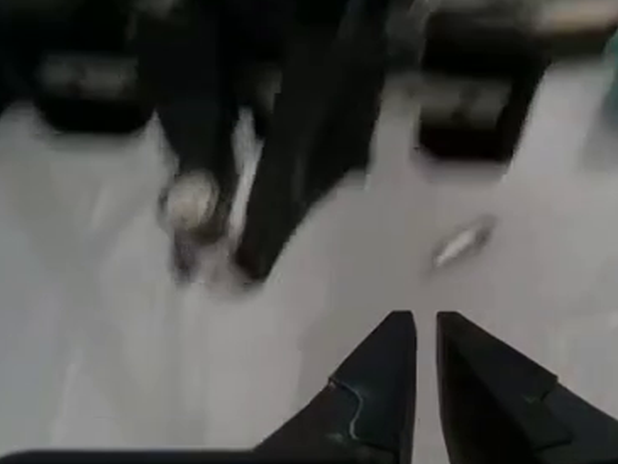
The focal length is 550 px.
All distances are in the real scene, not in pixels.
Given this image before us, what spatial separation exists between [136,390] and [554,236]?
28.7 cm

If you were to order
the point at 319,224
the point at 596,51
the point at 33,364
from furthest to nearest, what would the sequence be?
the point at 596,51 → the point at 319,224 → the point at 33,364

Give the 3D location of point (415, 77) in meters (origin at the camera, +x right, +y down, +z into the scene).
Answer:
(0.040, -0.057, 0.200)

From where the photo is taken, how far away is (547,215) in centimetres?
39.1

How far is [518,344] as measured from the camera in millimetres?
309

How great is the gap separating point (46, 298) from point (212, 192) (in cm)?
26.3

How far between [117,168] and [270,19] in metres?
0.315

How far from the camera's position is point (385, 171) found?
445 mm

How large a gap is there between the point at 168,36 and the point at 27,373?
226mm

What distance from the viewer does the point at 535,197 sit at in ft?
1.337

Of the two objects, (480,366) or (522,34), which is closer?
(480,366)

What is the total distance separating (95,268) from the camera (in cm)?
38.2

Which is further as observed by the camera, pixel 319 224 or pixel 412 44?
pixel 319 224

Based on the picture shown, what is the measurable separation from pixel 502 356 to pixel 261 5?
151 millimetres

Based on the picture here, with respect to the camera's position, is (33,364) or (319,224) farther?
(319,224)

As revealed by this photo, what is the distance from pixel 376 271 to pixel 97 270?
0.605ft

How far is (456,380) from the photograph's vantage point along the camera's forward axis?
80 mm

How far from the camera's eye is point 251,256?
144 mm

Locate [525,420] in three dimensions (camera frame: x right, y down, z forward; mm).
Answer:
(25, 22, 60)

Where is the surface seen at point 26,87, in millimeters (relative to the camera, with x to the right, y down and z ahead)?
(-106, -55, 221)

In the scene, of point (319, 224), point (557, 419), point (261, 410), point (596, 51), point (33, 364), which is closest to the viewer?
point (557, 419)

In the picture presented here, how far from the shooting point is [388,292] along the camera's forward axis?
1.138 feet

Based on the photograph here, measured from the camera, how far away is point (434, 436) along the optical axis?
0.273 meters
